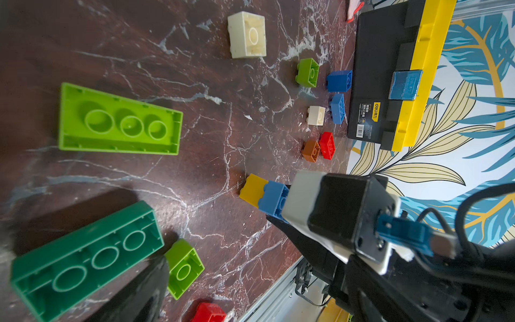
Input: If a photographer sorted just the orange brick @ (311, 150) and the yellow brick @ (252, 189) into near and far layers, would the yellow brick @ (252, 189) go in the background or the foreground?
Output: The foreground
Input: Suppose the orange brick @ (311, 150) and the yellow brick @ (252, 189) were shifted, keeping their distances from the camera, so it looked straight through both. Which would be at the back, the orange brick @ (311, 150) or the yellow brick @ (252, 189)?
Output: The orange brick
